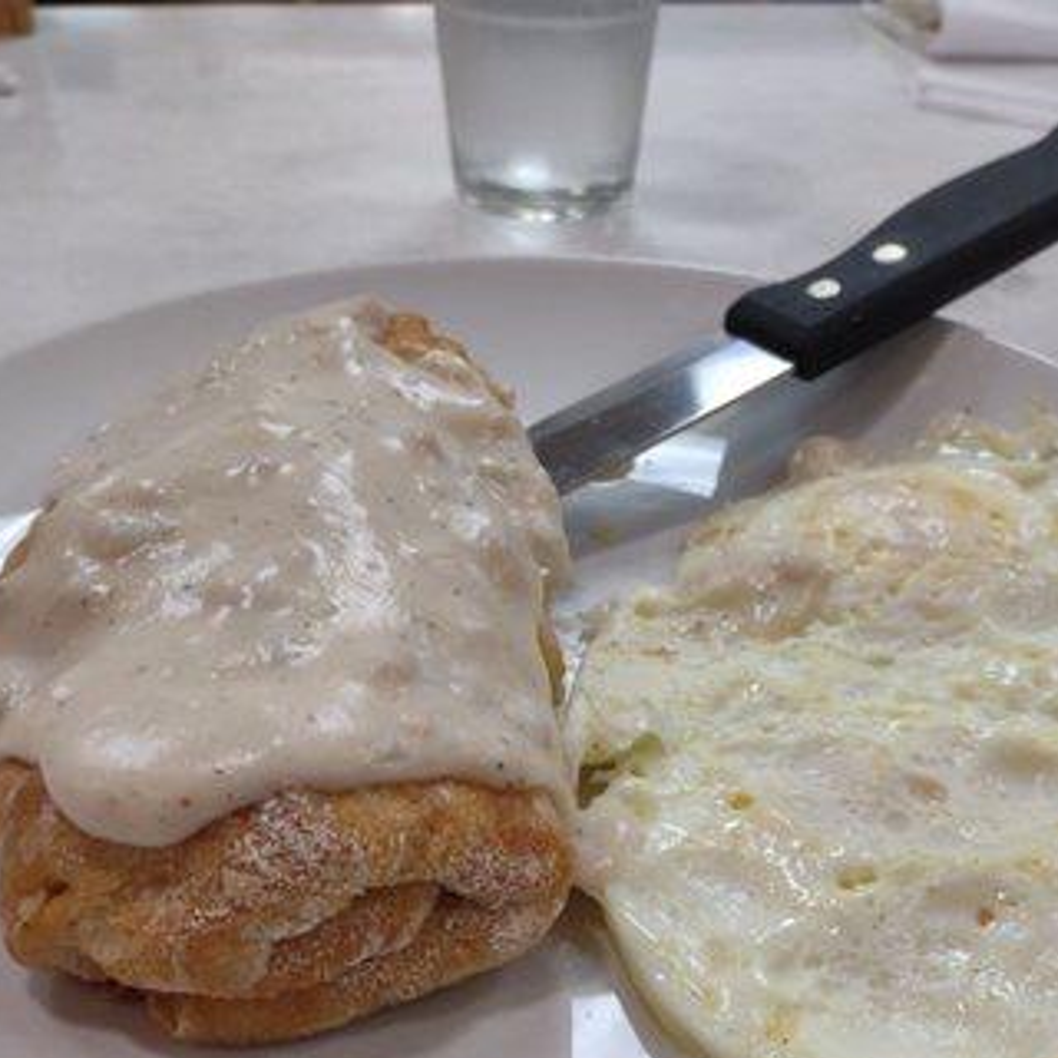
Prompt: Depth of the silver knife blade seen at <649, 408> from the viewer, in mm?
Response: About 444 millimetres.

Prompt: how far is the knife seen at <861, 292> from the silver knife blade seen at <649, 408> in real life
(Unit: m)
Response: They're about 0.052 metres apart.

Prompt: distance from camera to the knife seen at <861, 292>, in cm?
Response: It's 45.7 centimetres away.

